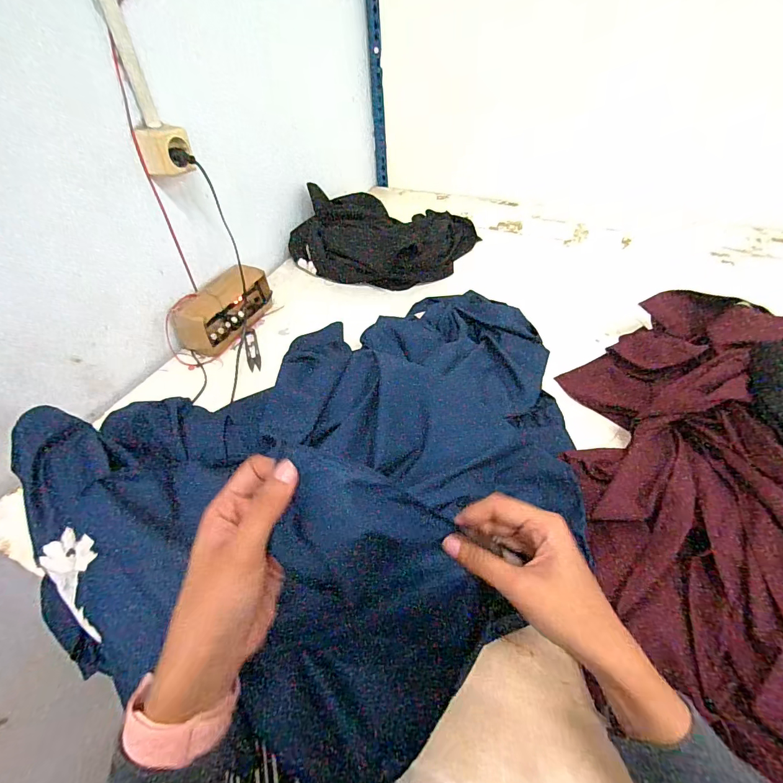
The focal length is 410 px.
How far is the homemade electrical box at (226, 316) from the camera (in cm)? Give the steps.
Edges: (176, 341), (268, 283)
Real size ≈ 20.3 cm
Size in pixels = √((268 - 176)² + (341 - 283)²) = 109 px
Distance = focal length × real size / size in pixels = 410 × 20.3 / 109 = 76.4 cm
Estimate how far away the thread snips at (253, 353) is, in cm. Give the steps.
Edges: (249, 329), (258, 371)
Real size ≈ 7.6 cm
Size in pixels = √((258 - 249)² + (371 - 329)²) = 43 px
Distance = focal length × real size / size in pixels = 410 × 7.6 / 43 = 72.5 cm
